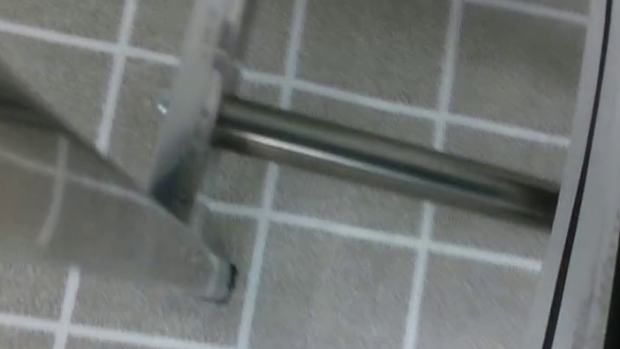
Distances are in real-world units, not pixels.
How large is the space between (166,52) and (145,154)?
0.03m

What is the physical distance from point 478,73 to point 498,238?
0.176 feet

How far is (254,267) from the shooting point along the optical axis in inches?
9.28

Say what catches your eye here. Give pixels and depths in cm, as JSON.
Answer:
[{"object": "rack tube", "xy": [381, 165], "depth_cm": 24.4}]

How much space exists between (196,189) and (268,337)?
48mm

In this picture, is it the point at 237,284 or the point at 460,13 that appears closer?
the point at 237,284

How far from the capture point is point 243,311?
23.3 centimetres

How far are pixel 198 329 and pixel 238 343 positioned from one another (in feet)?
0.04

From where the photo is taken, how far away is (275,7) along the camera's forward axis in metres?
0.25

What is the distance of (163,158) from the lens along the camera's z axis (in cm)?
23.6

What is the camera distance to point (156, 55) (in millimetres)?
247

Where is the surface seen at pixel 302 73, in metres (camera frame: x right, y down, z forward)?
(-0.002, -0.031, 0.249)

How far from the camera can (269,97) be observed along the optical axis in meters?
0.25

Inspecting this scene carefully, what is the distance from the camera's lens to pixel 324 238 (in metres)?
0.24

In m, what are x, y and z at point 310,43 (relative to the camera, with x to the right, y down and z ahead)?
(0.000, -0.041, 0.252)

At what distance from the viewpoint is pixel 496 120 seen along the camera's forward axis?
0.25 m
